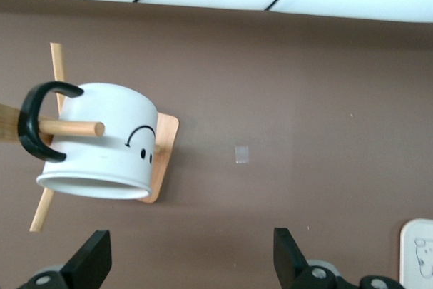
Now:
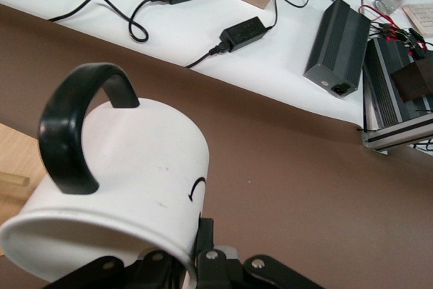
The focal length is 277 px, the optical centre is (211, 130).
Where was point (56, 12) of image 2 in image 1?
out of view
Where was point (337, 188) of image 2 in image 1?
out of view
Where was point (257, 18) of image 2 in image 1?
out of view
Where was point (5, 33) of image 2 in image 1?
[105, 25]
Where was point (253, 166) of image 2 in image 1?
[354, 99]
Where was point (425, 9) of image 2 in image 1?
out of view
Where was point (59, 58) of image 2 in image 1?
[150, 35]
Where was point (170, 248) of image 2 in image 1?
moved
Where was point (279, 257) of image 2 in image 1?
[395, 187]
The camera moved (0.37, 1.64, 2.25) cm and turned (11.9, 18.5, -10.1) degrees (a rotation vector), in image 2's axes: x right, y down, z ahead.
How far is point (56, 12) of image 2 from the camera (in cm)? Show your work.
In image 1: out of view, so can't triangulate
Depth by eye ≈ 51.4 cm
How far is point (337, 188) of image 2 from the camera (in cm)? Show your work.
In image 1: out of view, so can't triangulate
Depth by eye ≈ 60.5 cm
